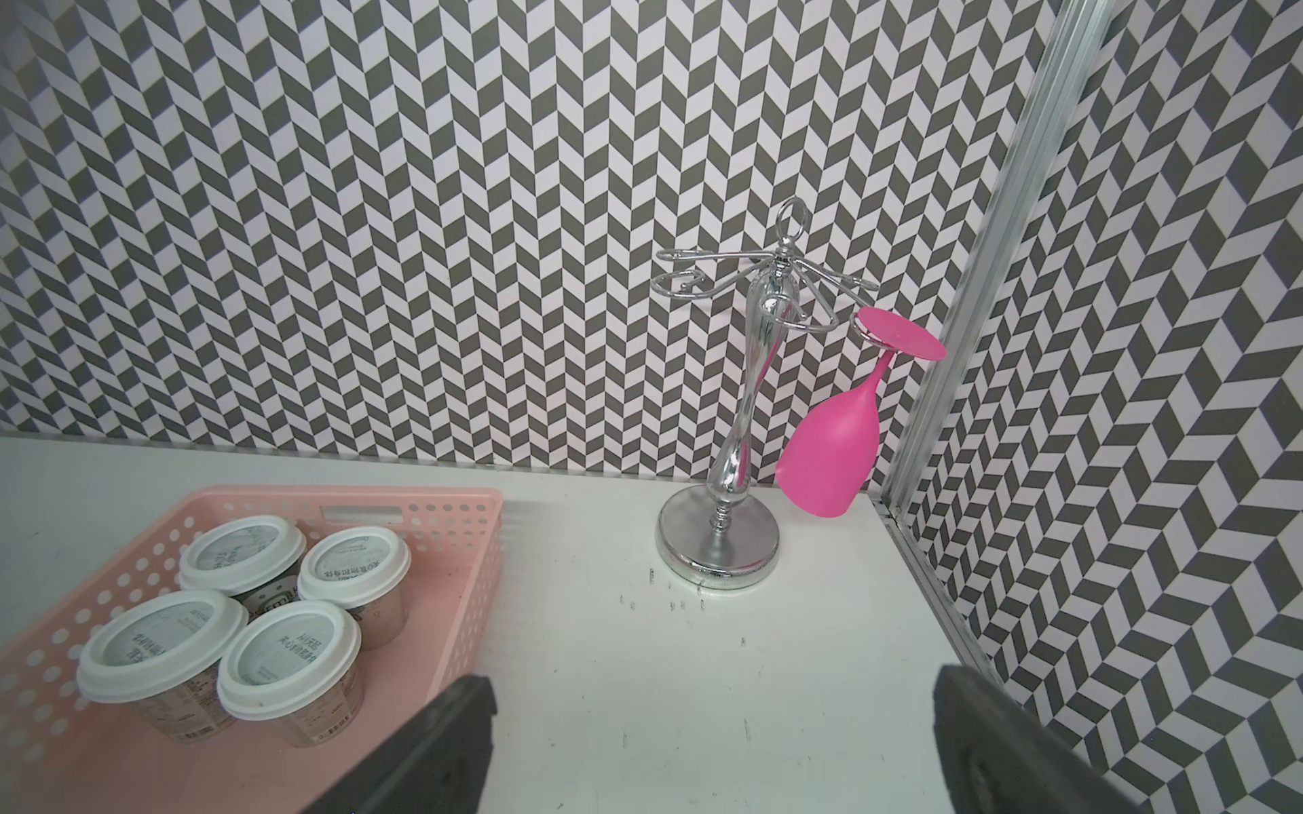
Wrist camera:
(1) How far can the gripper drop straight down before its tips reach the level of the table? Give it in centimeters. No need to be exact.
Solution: 29 cm.
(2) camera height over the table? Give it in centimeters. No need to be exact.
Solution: 38 cm.
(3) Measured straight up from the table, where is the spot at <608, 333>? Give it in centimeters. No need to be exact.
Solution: 19 cm.
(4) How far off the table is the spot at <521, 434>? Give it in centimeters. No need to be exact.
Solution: 5 cm.
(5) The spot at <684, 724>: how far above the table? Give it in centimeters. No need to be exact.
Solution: 0 cm.
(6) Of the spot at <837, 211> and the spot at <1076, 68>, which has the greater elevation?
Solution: The spot at <1076, 68>.
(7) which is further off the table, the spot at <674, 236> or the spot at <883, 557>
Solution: The spot at <674, 236>.
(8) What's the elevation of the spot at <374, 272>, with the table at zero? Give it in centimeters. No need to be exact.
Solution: 23 cm.
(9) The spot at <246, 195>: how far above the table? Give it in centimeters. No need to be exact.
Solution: 28 cm.
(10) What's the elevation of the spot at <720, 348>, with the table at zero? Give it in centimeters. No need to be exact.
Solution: 19 cm.
